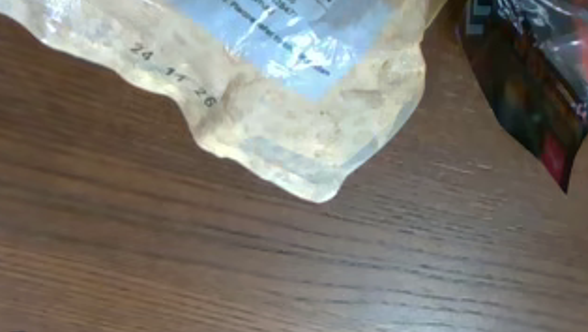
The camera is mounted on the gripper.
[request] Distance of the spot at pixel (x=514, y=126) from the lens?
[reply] 17.9 cm
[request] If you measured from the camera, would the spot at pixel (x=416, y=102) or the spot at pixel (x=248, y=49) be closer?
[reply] the spot at pixel (x=248, y=49)
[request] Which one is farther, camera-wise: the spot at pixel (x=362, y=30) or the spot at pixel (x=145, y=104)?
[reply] the spot at pixel (x=145, y=104)
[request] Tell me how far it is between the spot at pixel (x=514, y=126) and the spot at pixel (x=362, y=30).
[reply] 6.1 cm
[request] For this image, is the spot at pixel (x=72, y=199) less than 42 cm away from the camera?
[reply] yep
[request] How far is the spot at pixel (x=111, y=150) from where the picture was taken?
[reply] 19.1 cm
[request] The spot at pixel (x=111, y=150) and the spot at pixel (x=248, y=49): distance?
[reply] 6.8 cm
